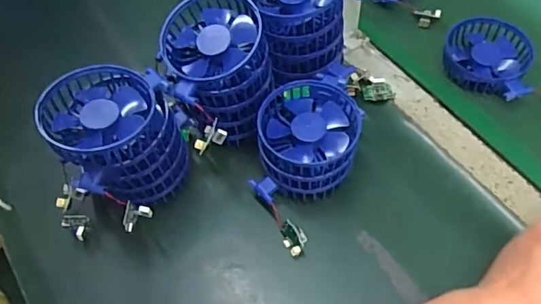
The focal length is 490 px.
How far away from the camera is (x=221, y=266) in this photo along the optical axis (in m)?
0.453

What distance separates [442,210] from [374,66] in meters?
0.179

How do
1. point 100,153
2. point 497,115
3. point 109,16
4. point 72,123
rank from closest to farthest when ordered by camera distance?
point 100,153 < point 72,123 < point 497,115 < point 109,16

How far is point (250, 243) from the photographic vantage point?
0.462m

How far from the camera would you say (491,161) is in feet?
1.573

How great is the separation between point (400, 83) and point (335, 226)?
0.179 metres

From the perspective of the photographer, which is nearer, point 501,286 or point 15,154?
point 501,286

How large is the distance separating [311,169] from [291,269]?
0.310 ft

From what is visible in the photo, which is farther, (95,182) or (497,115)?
(497,115)

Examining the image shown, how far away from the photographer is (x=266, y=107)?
44.9 cm

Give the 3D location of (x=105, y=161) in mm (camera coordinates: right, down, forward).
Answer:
(-123, 7, 370)

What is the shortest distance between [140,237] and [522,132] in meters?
0.398

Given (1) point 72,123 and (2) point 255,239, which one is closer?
(1) point 72,123

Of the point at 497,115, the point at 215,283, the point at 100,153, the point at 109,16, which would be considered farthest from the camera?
the point at 109,16

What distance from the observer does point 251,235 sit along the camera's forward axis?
1.526 feet

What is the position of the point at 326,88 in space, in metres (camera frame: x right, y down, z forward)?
(0.051, -0.058, 0.453)

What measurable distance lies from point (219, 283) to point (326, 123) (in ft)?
0.567

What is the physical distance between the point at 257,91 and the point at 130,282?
0.689ft

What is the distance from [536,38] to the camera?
0.568 m

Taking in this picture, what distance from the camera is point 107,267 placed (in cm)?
46.5

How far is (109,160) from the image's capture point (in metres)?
0.372

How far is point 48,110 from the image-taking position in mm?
387

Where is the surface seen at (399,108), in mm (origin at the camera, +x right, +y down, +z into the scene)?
(135, -46, 514)
